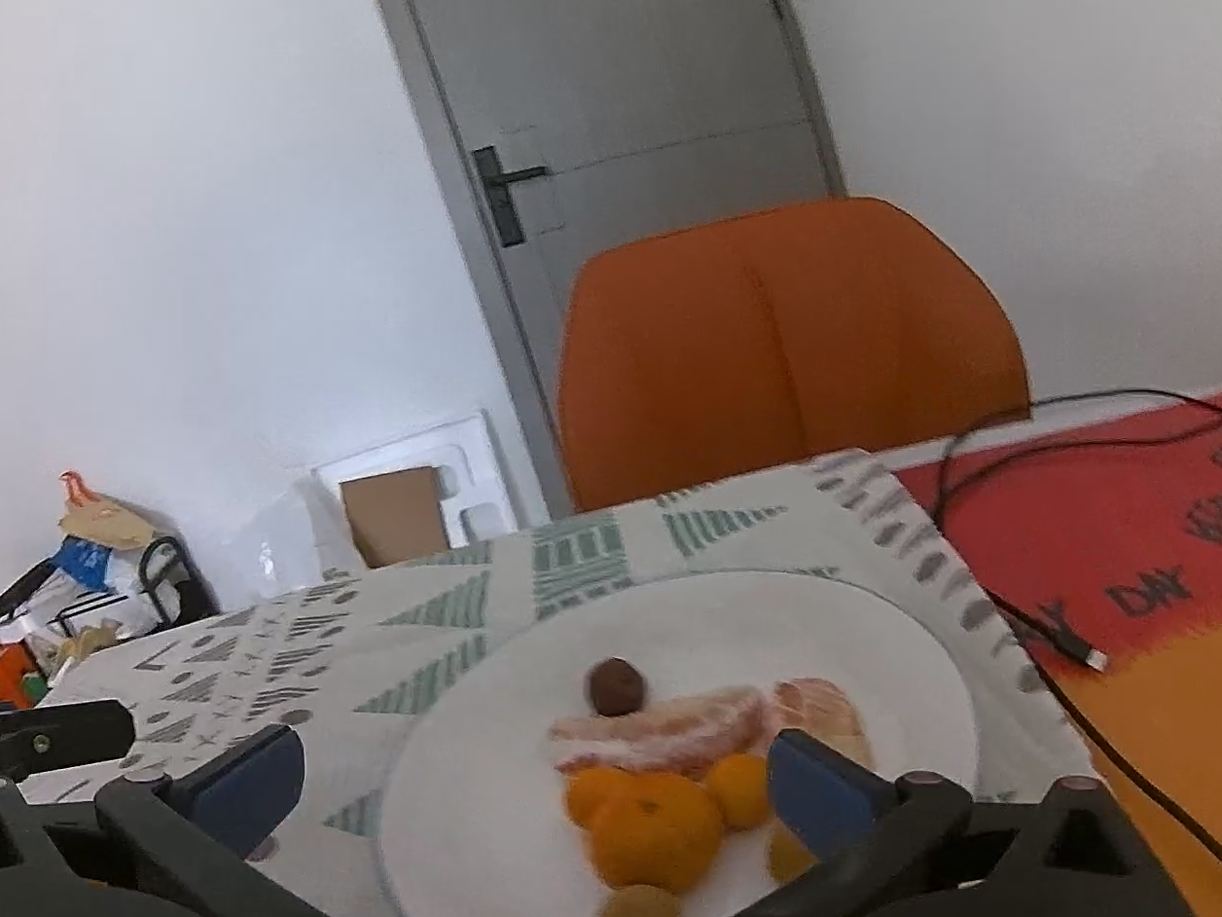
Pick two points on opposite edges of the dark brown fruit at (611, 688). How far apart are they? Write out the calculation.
Actual span ~ 2.4 cm
Edge pixels: (587, 693), (644, 682)
Span in the image = sqrt((644 - 587)**2 + (693 - 682)**2) = 58 px
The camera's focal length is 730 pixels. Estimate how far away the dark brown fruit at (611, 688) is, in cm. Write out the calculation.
Depth = focal length * actual span / span in the image = 730 * 2.4 / 58 = 30.2 cm
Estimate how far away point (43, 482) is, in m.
1.82
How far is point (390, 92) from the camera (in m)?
1.36
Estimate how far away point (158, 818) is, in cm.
7.5
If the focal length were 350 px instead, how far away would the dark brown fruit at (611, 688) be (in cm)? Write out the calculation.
Depth = focal length * actual span / span in the image = 350 * 2.4 / 58 = 14.5 cm
